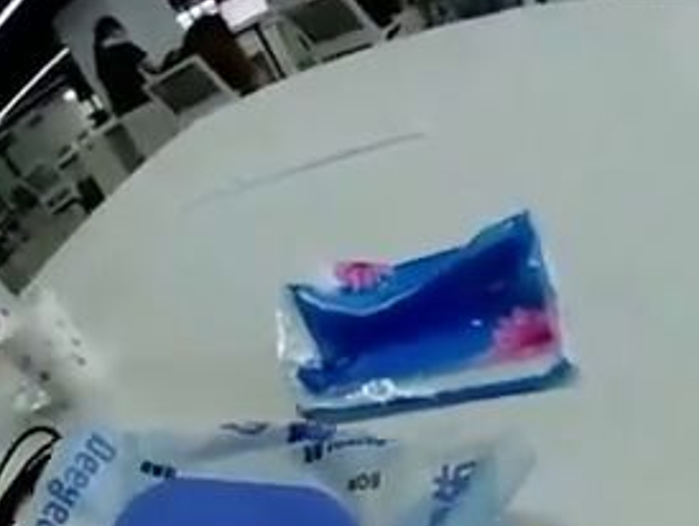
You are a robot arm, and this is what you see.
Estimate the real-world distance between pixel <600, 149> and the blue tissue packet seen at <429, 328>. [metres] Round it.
0.20

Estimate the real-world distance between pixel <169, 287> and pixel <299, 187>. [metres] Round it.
0.15

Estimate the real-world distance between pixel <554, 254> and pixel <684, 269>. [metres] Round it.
0.07

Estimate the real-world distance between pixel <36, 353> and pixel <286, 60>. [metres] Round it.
3.63

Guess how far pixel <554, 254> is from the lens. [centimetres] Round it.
27

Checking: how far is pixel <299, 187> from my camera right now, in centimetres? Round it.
52

